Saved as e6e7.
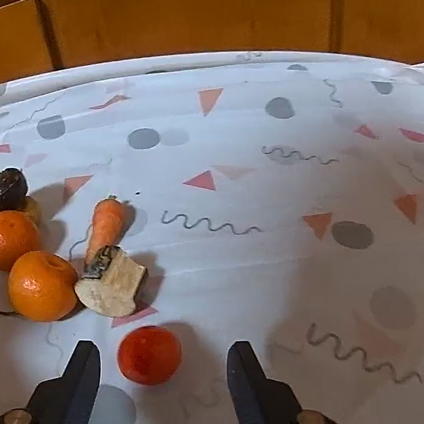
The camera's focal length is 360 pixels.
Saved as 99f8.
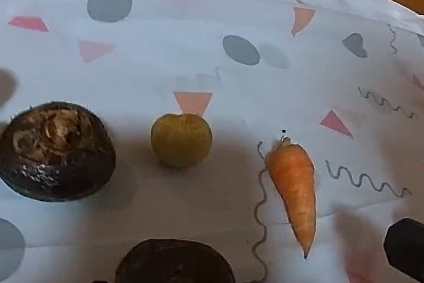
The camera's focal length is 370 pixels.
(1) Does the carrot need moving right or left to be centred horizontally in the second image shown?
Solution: left
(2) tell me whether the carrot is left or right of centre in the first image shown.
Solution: left
